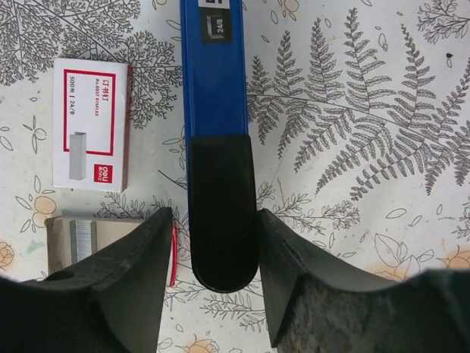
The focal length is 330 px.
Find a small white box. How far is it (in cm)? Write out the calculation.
Pixel: (90, 81)
Endpoints: (88, 189), (92, 61)
Apparent size = √((92 - 88)² + (189 - 61)²) = 128 px
Actual size ≈ 6.7 cm
Distance from the camera = focal length × actual size / apparent size = 330 × 6.7 / 128 = 17.3 cm
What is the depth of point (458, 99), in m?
0.183
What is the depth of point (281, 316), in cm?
9.4
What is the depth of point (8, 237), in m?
0.196
